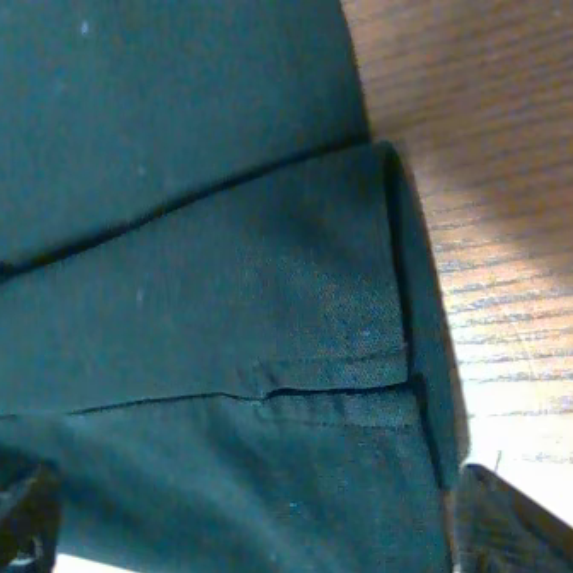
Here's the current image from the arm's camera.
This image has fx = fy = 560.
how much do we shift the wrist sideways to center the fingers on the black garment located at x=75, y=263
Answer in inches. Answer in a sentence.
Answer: Laterally, the black garment located at x=75, y=263 lies away from the gripper tips by 2.5 in left.
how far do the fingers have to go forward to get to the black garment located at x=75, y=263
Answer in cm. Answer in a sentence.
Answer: For the fingertips to be even with the black garment located at x=75, y=263, the arm must advance 10.9 cm.
